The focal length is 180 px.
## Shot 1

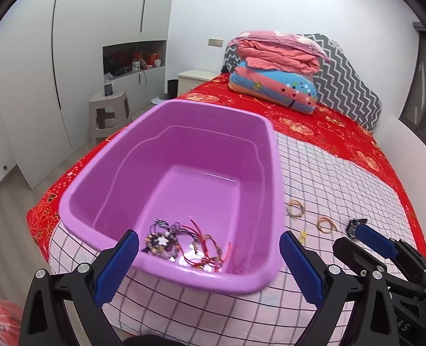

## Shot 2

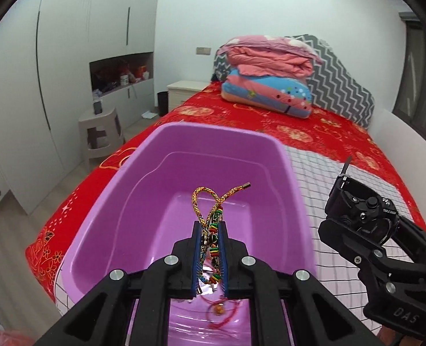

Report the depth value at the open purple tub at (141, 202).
about 0.276 meters
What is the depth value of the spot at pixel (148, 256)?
about 0.302 meters
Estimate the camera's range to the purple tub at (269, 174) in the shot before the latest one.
about 0.242 meters
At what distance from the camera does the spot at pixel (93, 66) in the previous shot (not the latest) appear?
about 1.042 meters
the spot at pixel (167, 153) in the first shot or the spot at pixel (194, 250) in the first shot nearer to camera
the spot at pixel (194, 250) in the first shot
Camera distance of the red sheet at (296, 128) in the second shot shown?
about 0.962 meters
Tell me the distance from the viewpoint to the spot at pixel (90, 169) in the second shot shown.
about 1.200 meters
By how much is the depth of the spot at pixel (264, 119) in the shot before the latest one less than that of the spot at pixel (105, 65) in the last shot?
1.112 meters
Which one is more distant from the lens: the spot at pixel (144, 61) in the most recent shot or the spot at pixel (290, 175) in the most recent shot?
the spot at pixel (144, 61) in the most recent shot
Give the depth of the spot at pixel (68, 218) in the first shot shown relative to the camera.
about 0.135 meters
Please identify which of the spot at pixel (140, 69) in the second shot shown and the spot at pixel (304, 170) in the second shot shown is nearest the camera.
the spot at pixel (304, 170) in the second shot shown
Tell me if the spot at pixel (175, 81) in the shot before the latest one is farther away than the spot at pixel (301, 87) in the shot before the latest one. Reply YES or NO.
YES
